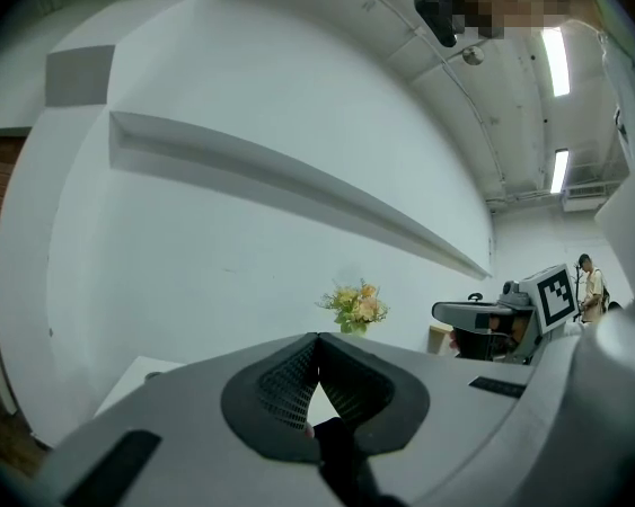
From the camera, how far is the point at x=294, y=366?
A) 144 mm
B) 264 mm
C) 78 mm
C) 78 mm
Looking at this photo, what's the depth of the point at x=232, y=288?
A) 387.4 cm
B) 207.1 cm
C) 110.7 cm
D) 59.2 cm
D) 59.2 cm
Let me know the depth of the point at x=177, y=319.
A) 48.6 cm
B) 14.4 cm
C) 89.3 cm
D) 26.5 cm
A) 48.6 cm
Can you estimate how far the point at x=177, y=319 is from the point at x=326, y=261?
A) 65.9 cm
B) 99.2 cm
A) 65.9 cm
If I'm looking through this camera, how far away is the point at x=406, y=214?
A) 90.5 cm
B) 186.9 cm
A) 90.5 cm
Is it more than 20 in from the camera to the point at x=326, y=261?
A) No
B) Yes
B) Yes
